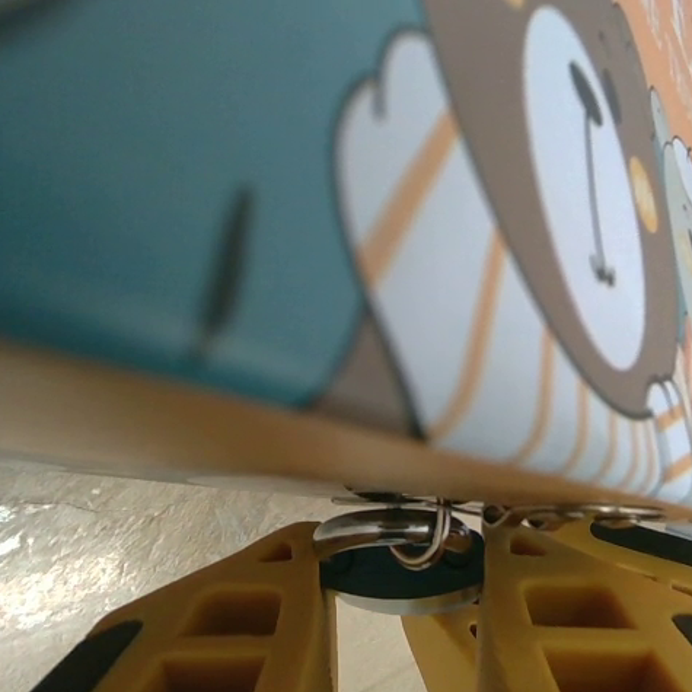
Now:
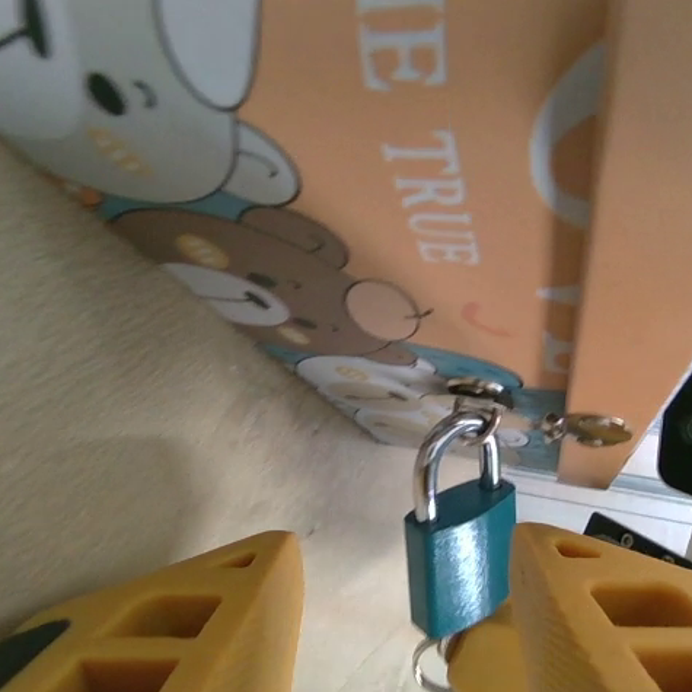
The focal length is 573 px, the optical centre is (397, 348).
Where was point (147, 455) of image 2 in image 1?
out of view
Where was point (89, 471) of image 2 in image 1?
out of view
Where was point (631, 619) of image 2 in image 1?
on the gripper
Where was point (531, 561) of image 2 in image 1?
on the gripper
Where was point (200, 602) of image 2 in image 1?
on the gripper
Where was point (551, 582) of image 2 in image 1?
on the gripper
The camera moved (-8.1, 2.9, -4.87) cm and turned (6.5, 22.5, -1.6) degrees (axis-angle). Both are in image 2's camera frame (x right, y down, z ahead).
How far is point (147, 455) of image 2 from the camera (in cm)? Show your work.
In image 1: out of view, so can't triangulate
Depth by eye ≈ 8.7 cm
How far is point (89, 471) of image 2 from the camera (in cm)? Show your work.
In image 1: out of view, so can't triangulate
Depth by eye ≈ 7.7 cm
